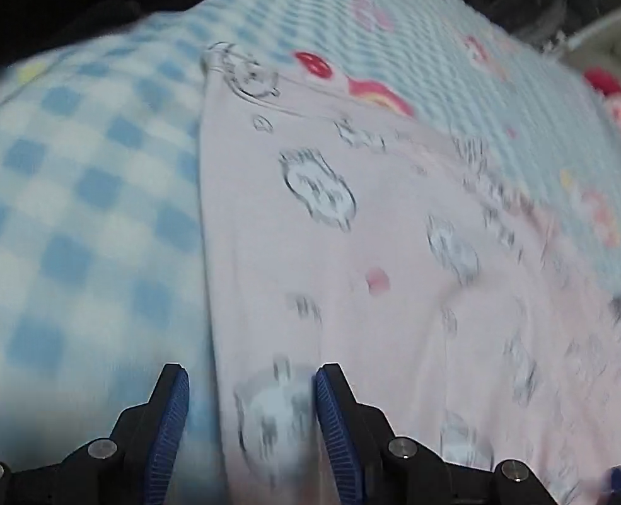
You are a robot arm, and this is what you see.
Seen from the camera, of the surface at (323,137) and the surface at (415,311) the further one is the surface at (323,137).
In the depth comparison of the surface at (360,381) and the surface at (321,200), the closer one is the surface at (360,381).
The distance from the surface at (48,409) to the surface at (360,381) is 10.8 centimeters.
